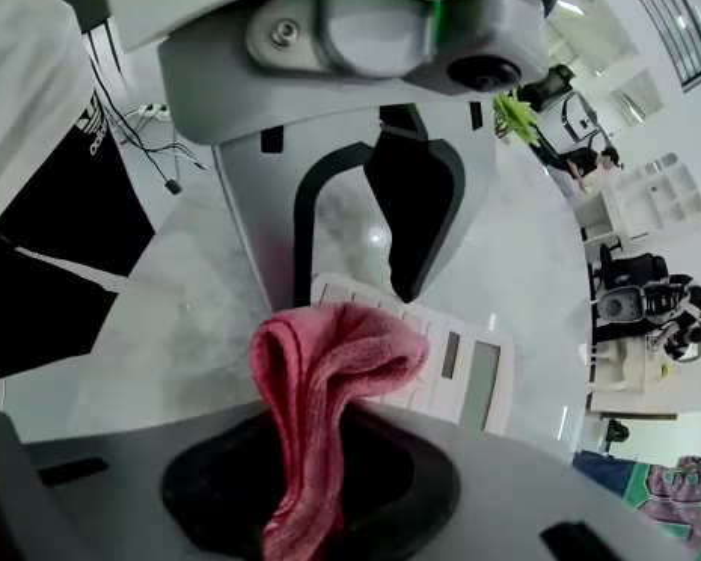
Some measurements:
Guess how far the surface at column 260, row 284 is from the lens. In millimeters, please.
About 100 mm

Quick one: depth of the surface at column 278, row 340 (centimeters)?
About 6.8 cm

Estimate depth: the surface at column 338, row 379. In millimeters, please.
About 69 mm

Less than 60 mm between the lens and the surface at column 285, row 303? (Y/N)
N

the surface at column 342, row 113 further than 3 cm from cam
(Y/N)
Y

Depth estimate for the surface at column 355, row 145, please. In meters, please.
About 0.078 m

